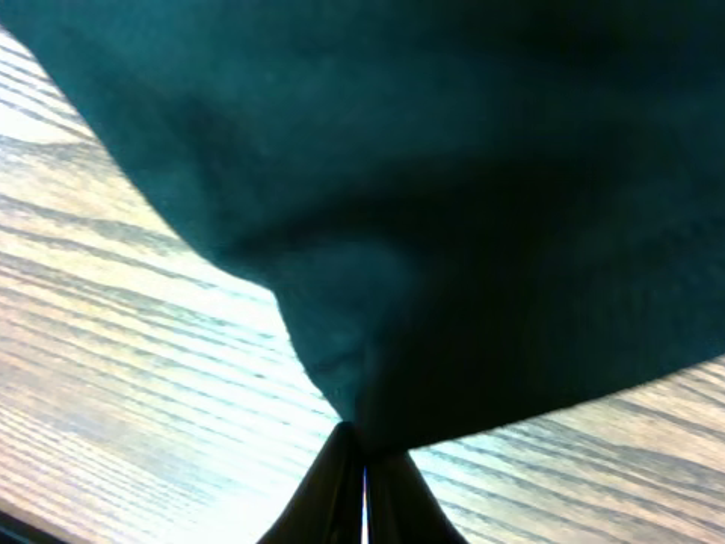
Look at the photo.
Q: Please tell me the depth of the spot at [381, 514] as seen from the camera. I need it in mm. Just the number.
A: 61
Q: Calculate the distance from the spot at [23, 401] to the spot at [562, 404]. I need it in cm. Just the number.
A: 18.5
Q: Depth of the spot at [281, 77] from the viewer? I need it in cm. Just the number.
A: 9.7
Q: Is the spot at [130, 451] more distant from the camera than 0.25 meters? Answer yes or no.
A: no
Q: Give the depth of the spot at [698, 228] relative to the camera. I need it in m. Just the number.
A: 0.092
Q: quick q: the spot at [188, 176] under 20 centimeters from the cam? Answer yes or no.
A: yes
